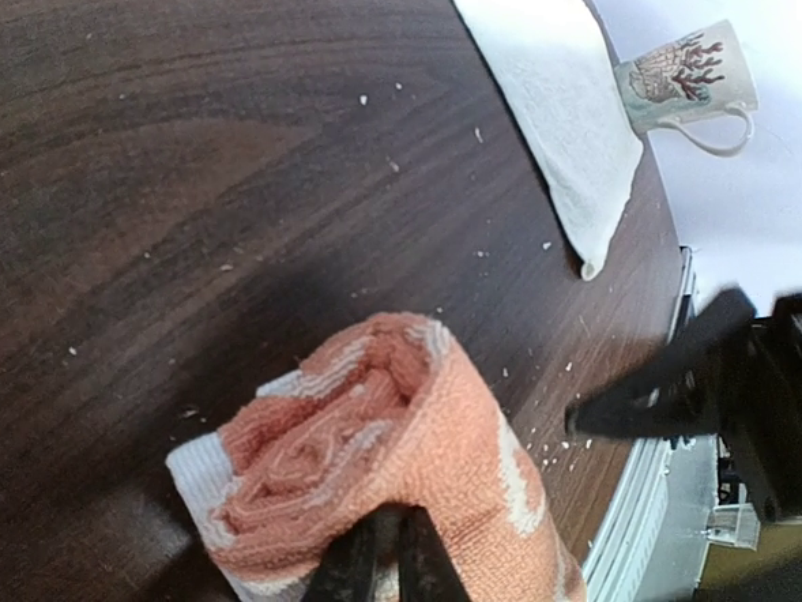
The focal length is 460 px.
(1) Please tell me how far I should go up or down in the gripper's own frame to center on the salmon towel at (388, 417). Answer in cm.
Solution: 2.6 cm up
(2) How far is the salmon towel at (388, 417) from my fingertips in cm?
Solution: Around 2.7 cm
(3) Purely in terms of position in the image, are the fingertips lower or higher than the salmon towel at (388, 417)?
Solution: Lower
